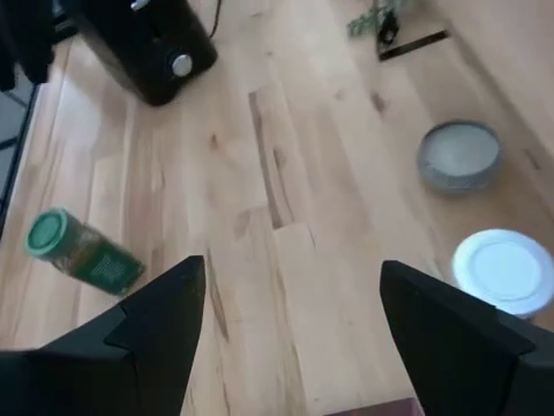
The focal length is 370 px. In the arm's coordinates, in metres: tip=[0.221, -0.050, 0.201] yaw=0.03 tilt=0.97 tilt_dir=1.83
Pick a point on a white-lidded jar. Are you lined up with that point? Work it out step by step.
White-lidded jar: at (508, 272)
Where the gripper would land if lowered vertically: (361, 380)
Error right in the picture ~ 0.085 m
Error up in the picture ~ 0.029 m
Picture right, in the arm's axes = (cos(yaw), sin(yaw)) = (cos(0.03), sin(0.03)) = (1.000, 0.030)
Picture up, in the arm's axes = (-sin(yaw), cos(yaw)) = (-0.030, 1.000)
Move = error right * picture right + error up * picture up = 0.085 * (1.000, 0.030) + 0.029 * (-0.030, 1.000) = (0.084, 0.032) m
Target = tip + move = (0.221, -0.050) + (0.084, 0.032) = (0.305, -0.018) m
Length of the move = sqrt(0.084**2 + 0.032**2) = 0.090 m
Lined up (within 0.02 m)? 0.090 >= 0.02, so no
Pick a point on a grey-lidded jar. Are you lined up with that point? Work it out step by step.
Grey-lidded jar: at (457, 155)
Where the gripper would land if lowered vertically: (361, 380)
Error right in the picture ~ 0.102 m
Error up in the picture ~ 0.157 m
Picture right, in the arm's axes = (cos(yaw), sin(yaw)) = (cos(0.03), sin(0.03)) = (1.000, 0.030)
Picture up, in the arm's axes = (-sin(yaw), cos(yaw)) = (-0.030, 1.000)
Move = error right * picture right + error up * picture up = 0.102 * (1.000, 0.030) + 0.157 * (-0.030, 1.000) = (0.097, 0.160) m
Target = tip + move = (0.221, -0.050) + (0.097, 0.160) = (0.318, 0.110) m
Length of the move = sqrt(0.097**2 + 0.160**2) = 0.187 m
Lined up (within 0.02 m)? 0.187 >= 0.02, so no
